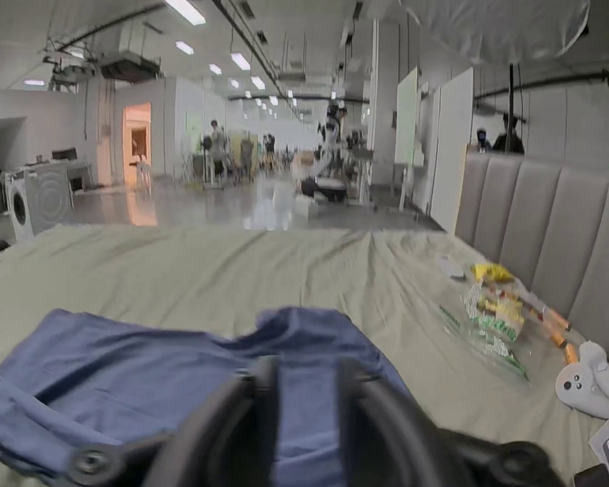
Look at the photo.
(1) Please tell me the depth of point (80, 206) as seen from the camera.
Solution: around 13 feet
(2) Which sits further from the lens, point (392, 81) or point (118, 164)?
Solution: point (118, 164)
(3) depth of point (441, 54)
Solution: around 16 feet
